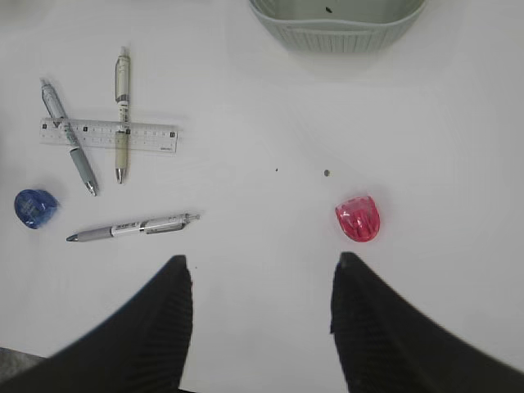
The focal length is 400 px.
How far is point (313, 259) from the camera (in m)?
0.394
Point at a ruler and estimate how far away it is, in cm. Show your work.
Location: (159, 138)
Edge pixels: (108, 147), (110, 121)
Size in the image = √((110 − 108)² + (147 − 121)²) = 26 px
Real size ≈ 2.8 cm
Depth = focal length × real size ÷ size in the image = 400 × 2.8 ÷ 26 = 43.1 cm
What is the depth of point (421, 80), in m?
0.385
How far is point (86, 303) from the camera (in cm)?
43.9
